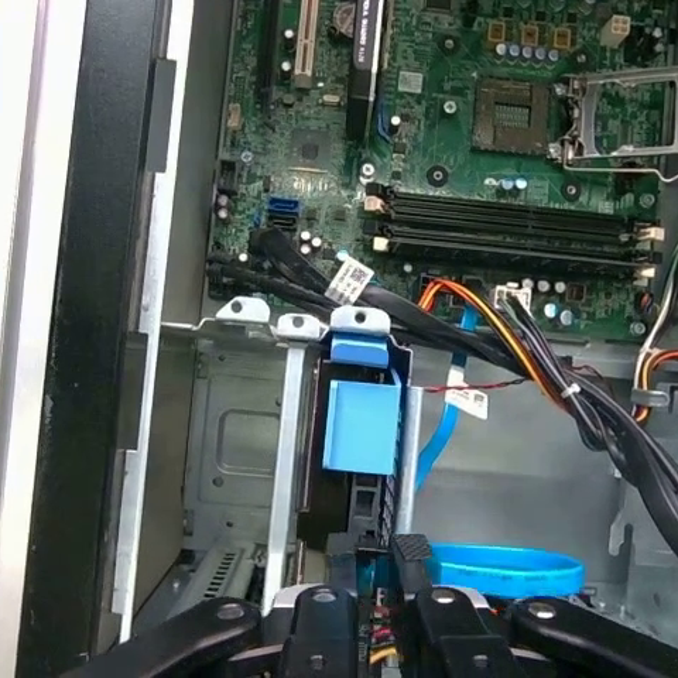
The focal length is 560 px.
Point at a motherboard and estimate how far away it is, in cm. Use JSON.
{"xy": [400, 133], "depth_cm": 30.5}
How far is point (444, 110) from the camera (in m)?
0.307
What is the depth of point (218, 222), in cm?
30.0
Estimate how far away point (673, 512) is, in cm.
20.3
